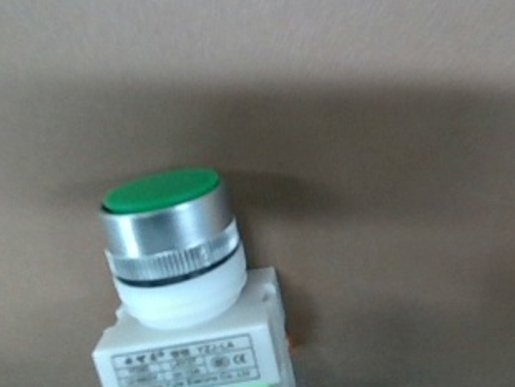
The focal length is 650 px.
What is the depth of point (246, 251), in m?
0.147
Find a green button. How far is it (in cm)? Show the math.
Pixel: (173, 186)
Edges: (103, 205), (217, 176)
Size in the image = sqrt((217 - 103)^2 + (205 - 176)^2) = 118 px
Real size ≈ 2.3 cm
Distance from the camera = focal length * real size / size in the image = 650 * 2.3 / 118 = 12.7 cm
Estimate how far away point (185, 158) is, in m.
0.139
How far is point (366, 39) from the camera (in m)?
0.132
